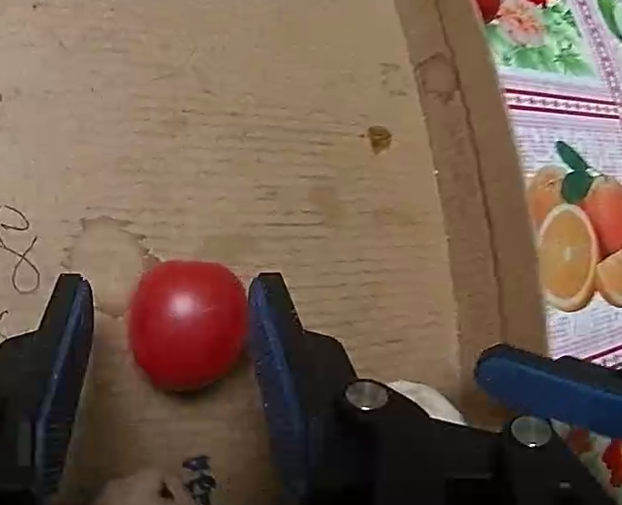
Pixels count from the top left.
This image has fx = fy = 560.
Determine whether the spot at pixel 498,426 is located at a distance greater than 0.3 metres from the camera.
nope
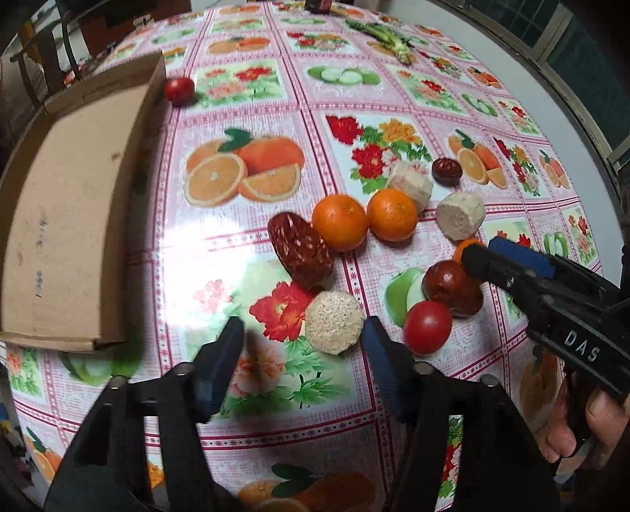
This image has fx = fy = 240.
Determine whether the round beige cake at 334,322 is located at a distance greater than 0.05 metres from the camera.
yep
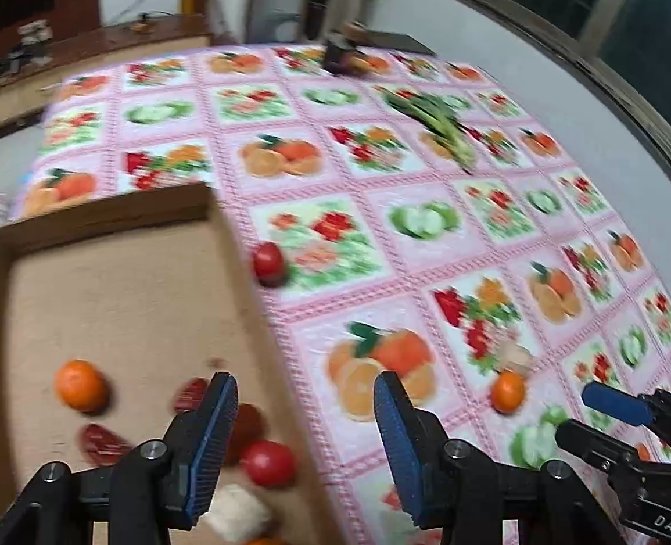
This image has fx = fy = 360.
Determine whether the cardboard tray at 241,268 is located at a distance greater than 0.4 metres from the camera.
nope
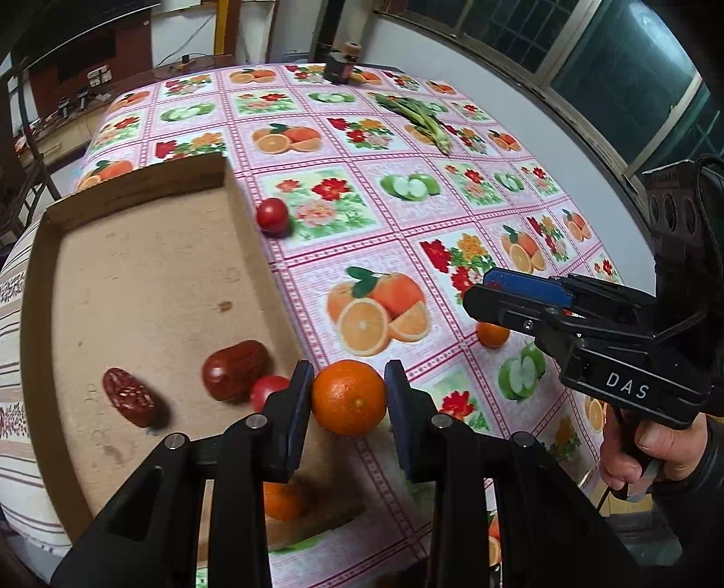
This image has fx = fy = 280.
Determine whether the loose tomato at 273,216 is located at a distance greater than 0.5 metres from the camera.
nope
